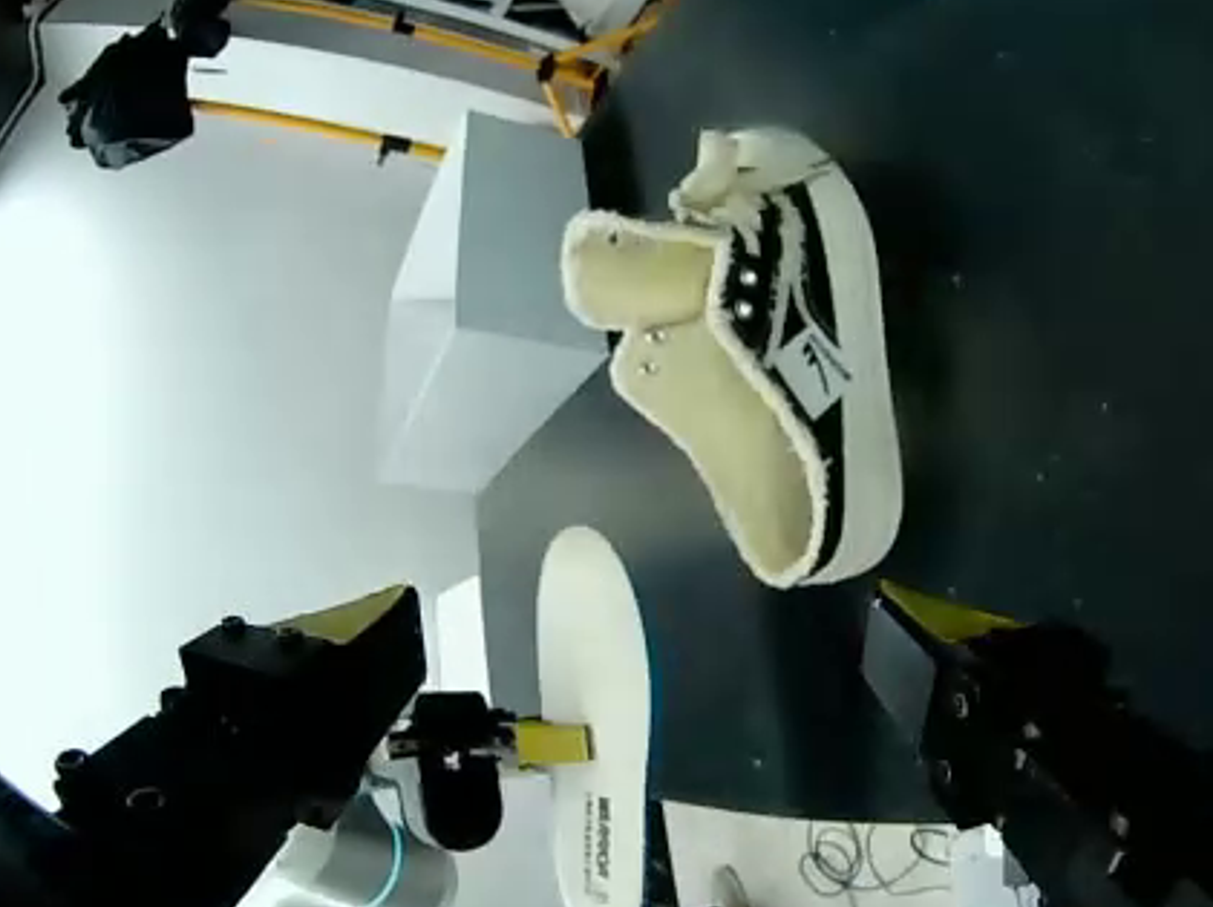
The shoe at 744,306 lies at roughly 0.254 m from the camera.
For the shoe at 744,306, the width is 0.130 m.
